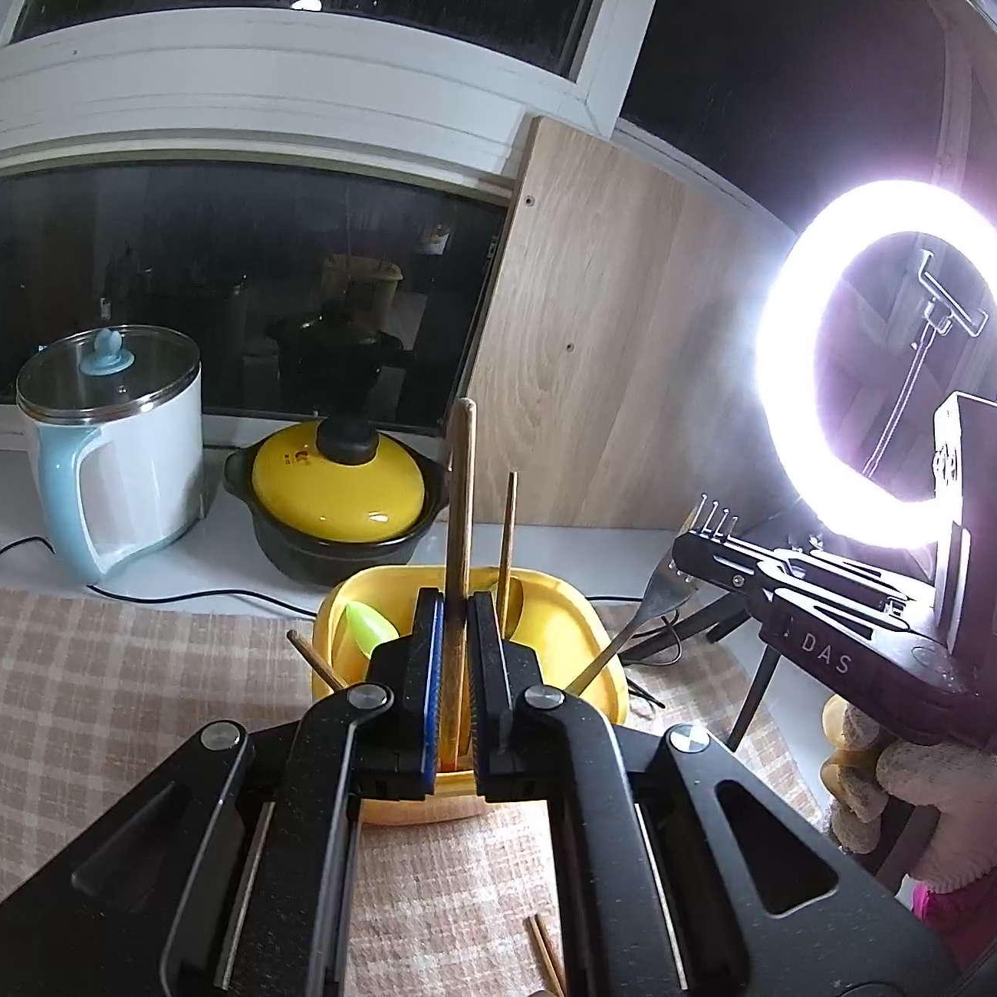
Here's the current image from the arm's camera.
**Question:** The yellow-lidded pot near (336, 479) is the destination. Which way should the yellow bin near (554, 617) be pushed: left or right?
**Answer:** Left

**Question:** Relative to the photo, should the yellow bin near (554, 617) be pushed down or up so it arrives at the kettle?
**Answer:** Up

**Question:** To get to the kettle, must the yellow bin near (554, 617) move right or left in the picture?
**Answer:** Left

